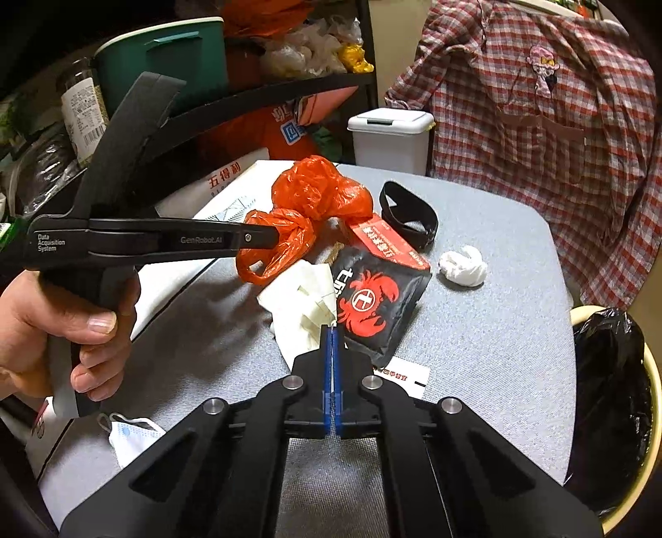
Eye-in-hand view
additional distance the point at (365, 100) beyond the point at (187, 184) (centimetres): 33.2
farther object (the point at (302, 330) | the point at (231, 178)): point at (231, 178)
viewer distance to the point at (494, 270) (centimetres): 20.9
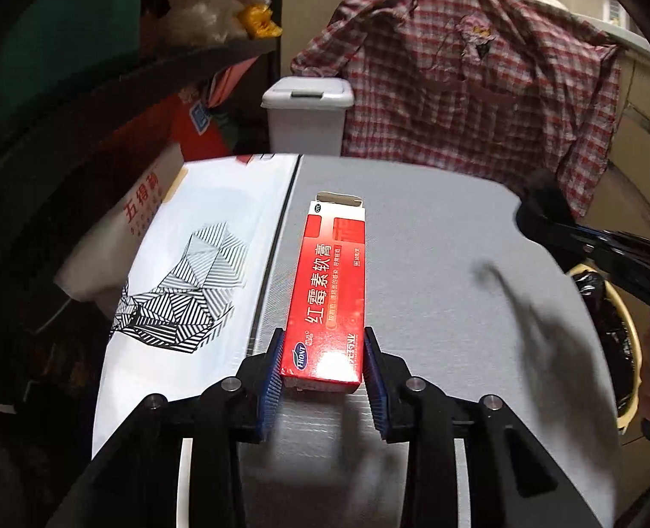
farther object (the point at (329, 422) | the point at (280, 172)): point at (280, 172)
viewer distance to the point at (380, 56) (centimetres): 54.9
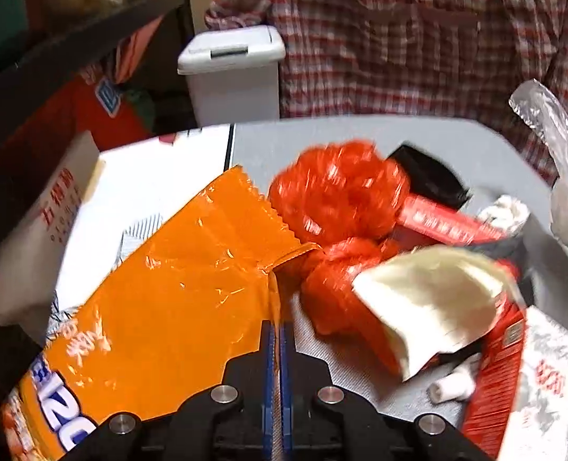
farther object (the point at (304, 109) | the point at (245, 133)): point at (304, 109)
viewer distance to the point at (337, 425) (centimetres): 6.8
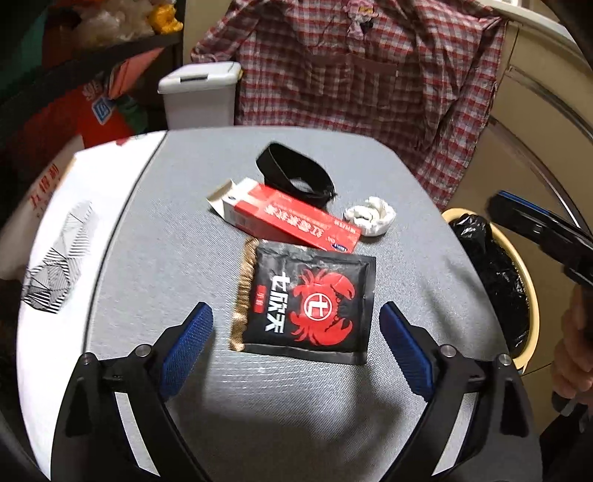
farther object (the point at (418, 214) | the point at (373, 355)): point at (418, 214)
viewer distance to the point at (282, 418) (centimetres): 10.3
